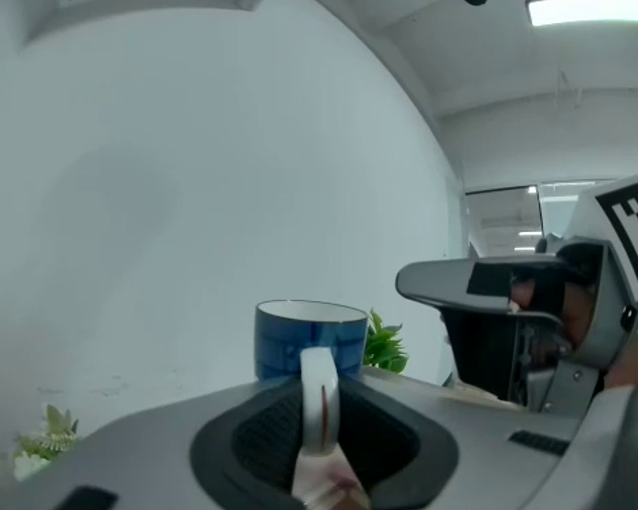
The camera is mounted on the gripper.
The camera is separated from the blue cup wall at [310, 334] by 9.7 centimetres.
From the lens, the spot at [454, 128] is about 214.3 centimetres away.
Along the viewing axis, the spot at [477, 163] lies beyond the spot at [156, 320] by 173.3 centimetres.
The camera is separated from the spot at [310, 418] by 7.7 centimetres.
Looking at the spot at [156, 238] and the spot at [458, 243], the camera sits closer to the spot at [156, 238].
The distance between the lens and the spot at [430, 267] is 12.4 centimetres.
